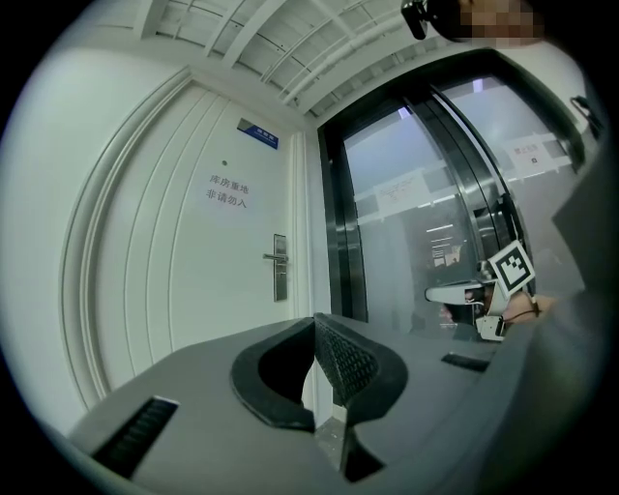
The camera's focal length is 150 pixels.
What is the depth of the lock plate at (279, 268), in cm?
74.3
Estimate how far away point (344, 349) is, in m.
0.07
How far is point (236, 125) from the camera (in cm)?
65.7
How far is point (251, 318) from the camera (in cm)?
55.9
